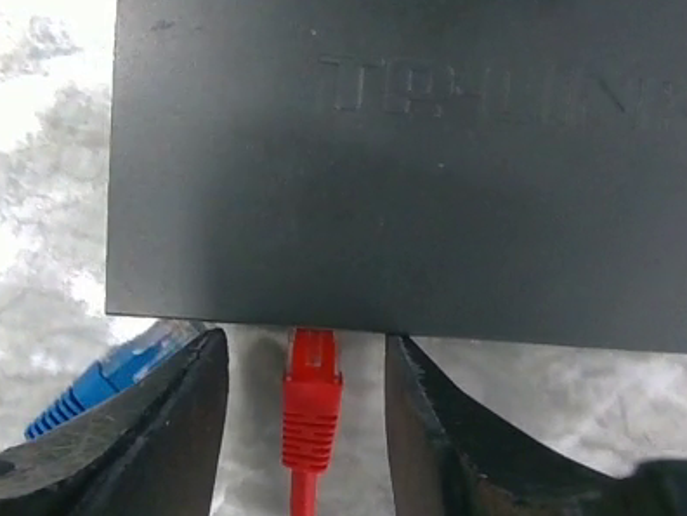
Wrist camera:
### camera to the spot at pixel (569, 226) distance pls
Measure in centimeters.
That's 14.3 centimeters.

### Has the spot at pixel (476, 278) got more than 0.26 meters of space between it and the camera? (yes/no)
no

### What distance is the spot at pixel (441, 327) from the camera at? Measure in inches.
Around 5.7 inches.

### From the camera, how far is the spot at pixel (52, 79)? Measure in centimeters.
15.6 centimeters.

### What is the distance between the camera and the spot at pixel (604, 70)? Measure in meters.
Maybe 0.138 meters.

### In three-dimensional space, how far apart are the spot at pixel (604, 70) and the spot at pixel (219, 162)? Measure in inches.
approx 3.1 inches

